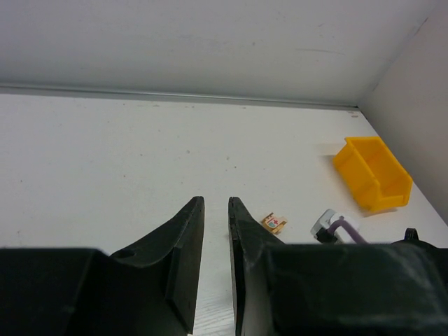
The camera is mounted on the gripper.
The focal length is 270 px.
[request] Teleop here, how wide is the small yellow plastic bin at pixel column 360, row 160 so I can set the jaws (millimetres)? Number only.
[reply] 187
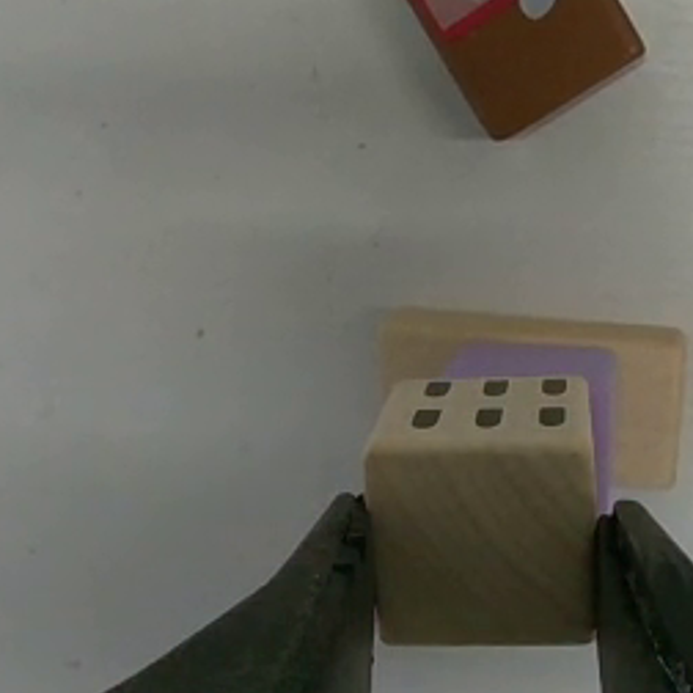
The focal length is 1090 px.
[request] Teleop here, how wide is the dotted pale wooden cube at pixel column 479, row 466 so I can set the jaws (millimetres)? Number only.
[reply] 29
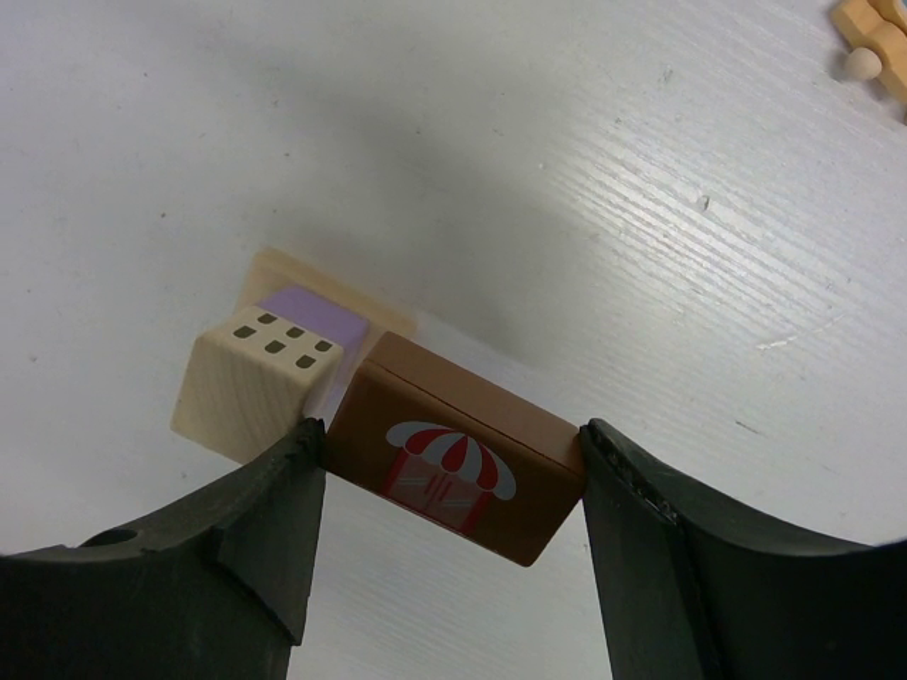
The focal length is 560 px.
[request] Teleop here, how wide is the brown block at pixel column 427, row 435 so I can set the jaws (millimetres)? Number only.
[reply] 36
